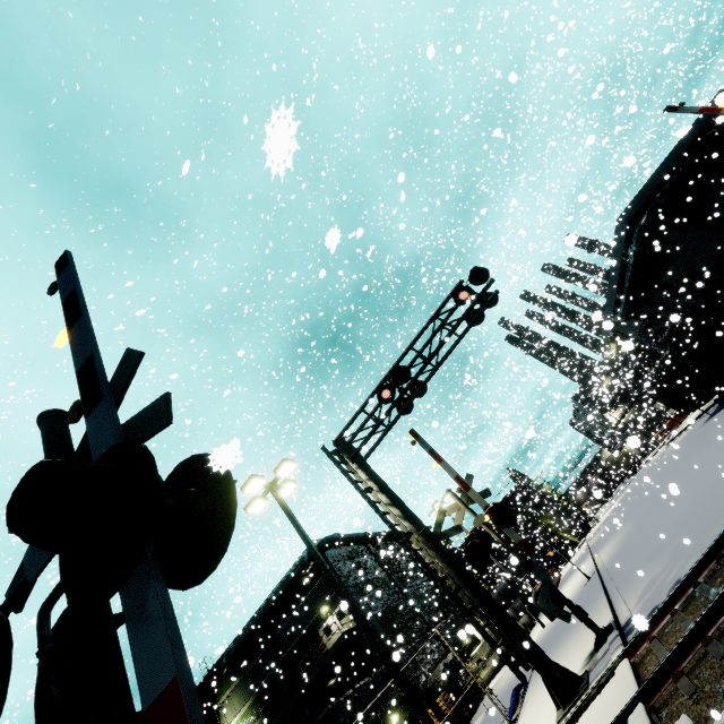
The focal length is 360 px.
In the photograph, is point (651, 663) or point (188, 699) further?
point (651, 663)

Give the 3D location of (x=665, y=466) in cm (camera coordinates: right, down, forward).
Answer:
(2452, 845, 2922)

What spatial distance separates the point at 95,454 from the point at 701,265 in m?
33.9

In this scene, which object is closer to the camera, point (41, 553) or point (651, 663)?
point (41, 553)

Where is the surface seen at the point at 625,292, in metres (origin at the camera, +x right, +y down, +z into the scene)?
(21.49, -5.68, 29.58)

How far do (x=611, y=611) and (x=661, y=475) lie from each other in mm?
22933

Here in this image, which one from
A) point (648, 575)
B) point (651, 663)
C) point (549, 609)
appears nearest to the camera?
point (651, 663)

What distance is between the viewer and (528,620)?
2828 cm

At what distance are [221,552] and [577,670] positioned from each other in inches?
461

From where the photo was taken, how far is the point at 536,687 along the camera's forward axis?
11.8 meters

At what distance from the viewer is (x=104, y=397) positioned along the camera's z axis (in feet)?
8.82

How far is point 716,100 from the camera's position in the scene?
6.20 m

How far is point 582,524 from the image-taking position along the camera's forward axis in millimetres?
60562

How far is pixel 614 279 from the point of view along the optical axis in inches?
1183

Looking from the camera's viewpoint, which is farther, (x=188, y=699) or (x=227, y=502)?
(x=227, y=502)

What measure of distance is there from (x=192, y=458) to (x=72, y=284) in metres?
2.87

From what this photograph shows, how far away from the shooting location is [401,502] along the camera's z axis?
11.2 meters

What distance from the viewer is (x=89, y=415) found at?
106 inches

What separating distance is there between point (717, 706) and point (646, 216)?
89.1ft

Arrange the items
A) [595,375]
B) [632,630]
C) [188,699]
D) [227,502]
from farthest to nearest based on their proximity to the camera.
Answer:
[595,375], [632,630], [227,502], [188,699]

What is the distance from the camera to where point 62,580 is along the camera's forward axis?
180 cm

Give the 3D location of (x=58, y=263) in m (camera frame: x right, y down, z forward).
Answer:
(-3.67, -1.20, 4.37)

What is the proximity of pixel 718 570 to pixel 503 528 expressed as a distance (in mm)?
4829
